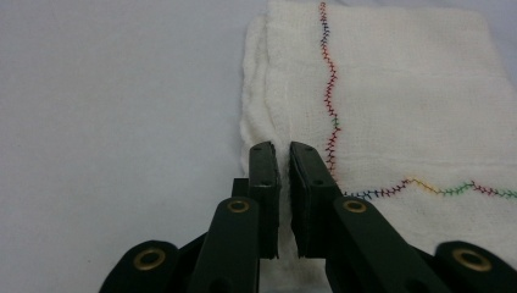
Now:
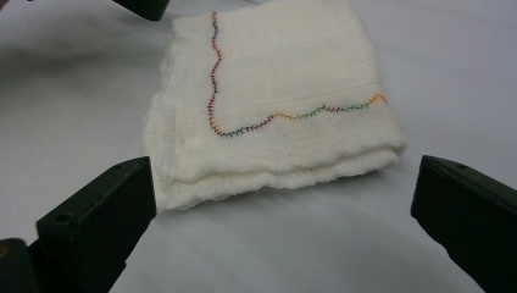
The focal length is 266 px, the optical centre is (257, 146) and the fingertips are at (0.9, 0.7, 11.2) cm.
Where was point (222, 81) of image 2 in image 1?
[342, 112]
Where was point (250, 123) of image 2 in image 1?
[380, 186]
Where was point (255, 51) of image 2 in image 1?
[379, 78]
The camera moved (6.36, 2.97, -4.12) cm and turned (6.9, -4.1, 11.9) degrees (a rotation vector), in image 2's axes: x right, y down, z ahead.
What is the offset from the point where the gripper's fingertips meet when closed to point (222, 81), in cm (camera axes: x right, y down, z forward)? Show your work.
Match in image 1: (342, 112)
Lens distortion: small
Without the rotation = (342, 112) rotated by (-6.9, 4.1, -11.9) degrees = (356, 125)
Parallax in x = 356 - 222 = 134 px
Pixels from centre = 356 - 257 = 99 px
Depth = (focal length * move right - pixels from centre * move ahead) / parallax = (266 * 6.36 - 99 * (-4.12)) / 134 = (1691.76 - (-407.88)) / 134 = 2099.64 / 134 = 15.7 cm
Right of the camera = (x - centre x) * depth / focal length = (222 - 257) * 15.7 / 266 = -2.1 cm
Down from the camera = (y - centre y) * depth / focal length = (81 - 146) * 15.7 / 266 = -3.8 cm
Offset = (right, down, depth) - fingertips = (-2.1, -3.8, 15.7) - (0.9, 0.7, 11.2) = (-3.0, -4.5, 4.5) cm
Would closing now pinch that exact spot? no
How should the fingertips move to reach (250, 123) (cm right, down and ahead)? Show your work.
Match in image 1: (380, 186)
Lens distortion: small
Without the rotation = (380, 186) rotated by (-6.9, 4.1, -11.9) degrees = (416, 191)
Parallax in x = 416 - 250 = 166 px
Pixels from centre = 416 - 257 = 159 px
Depth = (focal length * move right - pixels from centre * move ahead) / parallax = (266 * 6.36 - 159 * (-4.12)) / 166 = (1691.76 - (-655.08)) / 166 = 2346.84 / 166 = 14.1 cm
Right of the camera = (x - centre x) * depth / focal length = (250 - 257) * 14.1 / 266 = -0.4 cm
Down from the camera = (y - centre y) * depth / focal length = (123 - 146) * 14.1 / 266 = -1.2 cm
Offset = (right, down, depth) - fingertips = (-0.4, -1.2, 14.1) - (0.9, 0.7, 11.2) = (-1.3, -1.9, 2.9) cm
Would closing now pinch that exact spot? no
